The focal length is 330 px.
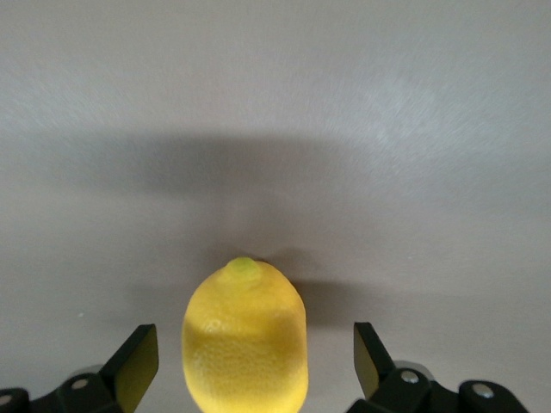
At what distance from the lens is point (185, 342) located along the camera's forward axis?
15.0 cm

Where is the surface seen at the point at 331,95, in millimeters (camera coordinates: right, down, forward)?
(27, -57, 167)

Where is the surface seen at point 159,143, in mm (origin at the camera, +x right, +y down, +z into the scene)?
(-63, -35, 178)

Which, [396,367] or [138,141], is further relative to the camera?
[138,141]

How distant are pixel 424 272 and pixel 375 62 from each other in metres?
0.112

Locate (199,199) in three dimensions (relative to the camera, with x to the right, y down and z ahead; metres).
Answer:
(-0.043, -0.005, 0.182)

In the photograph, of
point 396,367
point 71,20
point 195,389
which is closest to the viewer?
point 396,367

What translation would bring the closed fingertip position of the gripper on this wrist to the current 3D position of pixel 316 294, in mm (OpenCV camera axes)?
(33, -11, 24)

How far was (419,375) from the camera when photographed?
10.3cm

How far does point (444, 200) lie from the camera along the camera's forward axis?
0.565 ft

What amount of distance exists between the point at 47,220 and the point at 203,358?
127 mm

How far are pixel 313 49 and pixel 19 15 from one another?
0.153 metres

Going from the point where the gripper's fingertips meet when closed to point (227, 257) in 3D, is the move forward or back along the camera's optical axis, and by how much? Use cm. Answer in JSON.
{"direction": "forward", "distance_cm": 2.3}

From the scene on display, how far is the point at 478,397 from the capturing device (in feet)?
0.305

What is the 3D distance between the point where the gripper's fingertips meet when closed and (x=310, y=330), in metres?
0.042

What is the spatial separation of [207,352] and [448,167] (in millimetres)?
145

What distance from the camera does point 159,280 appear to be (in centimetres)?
19.3

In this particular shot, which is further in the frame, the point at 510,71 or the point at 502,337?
the point at 502,337

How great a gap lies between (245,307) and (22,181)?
0.493 feet

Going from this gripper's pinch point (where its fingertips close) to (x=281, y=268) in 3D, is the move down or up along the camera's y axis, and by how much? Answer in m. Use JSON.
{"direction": "up", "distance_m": 0.026}

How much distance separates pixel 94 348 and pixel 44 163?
0.116m

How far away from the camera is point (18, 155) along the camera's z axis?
0.608ft

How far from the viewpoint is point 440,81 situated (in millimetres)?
162

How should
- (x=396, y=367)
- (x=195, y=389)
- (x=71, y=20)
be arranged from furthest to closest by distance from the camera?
(x=71, y=20)
(x=195, y=389)
(x=396, y=367)

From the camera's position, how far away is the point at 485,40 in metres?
0.157

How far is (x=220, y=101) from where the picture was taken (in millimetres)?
171

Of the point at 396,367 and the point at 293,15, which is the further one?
the point at 293,15
